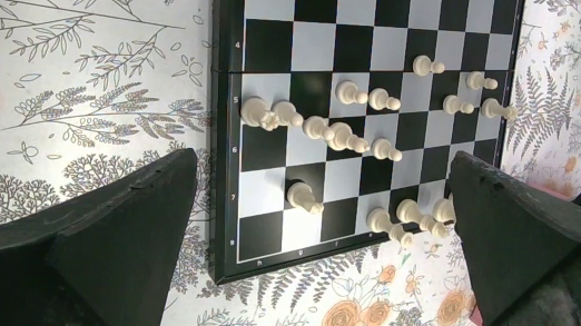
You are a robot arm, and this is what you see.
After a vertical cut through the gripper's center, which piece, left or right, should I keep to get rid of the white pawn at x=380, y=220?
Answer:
left
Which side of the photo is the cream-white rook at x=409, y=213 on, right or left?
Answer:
right
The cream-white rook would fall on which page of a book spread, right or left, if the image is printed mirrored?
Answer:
left
